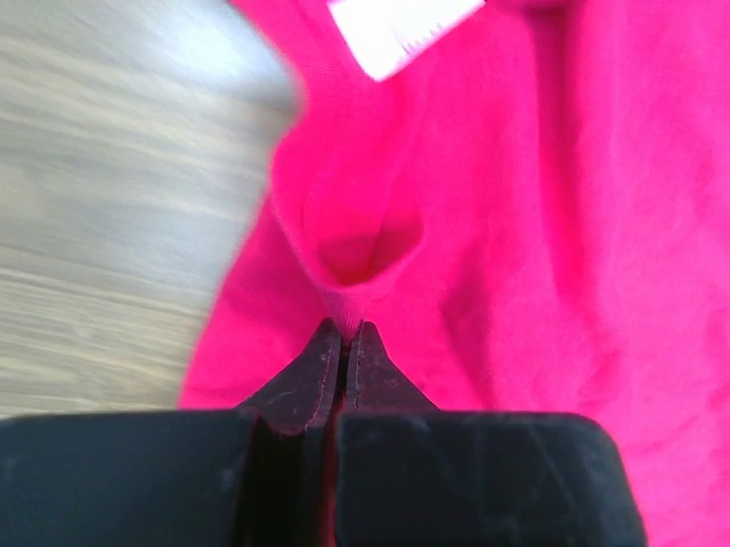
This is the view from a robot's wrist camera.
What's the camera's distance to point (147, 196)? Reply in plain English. It's 160 millimeters away.
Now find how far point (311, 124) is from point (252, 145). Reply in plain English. Straight line: 23 millimeters.
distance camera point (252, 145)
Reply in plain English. Roughly 158 millimeters from the viewpoint.
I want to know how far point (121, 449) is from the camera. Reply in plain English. Its depth is about 32 millimeters.
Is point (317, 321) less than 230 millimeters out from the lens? yep
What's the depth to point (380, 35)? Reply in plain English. It's 139 millimeters away.
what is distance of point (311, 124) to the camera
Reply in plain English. 152 millimeters, roughly.
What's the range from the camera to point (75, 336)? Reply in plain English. I'd say 175 millimeters.
